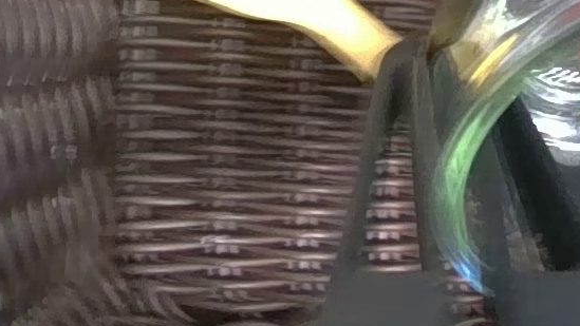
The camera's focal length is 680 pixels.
point <153, 318> observed depth = 18.1 cm
range to point <203, 230> = 18.6 cm
point <202, 72> camera depth = 18.2 cm
distance camera to point <310, 58> = 18.3 cm
